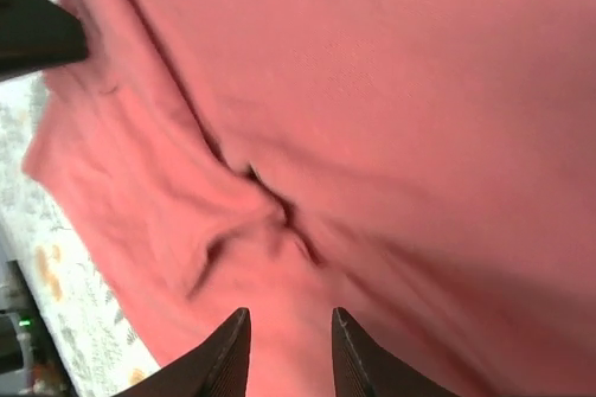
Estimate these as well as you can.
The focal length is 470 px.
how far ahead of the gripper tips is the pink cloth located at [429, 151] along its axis 3.4 centimetres
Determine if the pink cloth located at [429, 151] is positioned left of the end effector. No
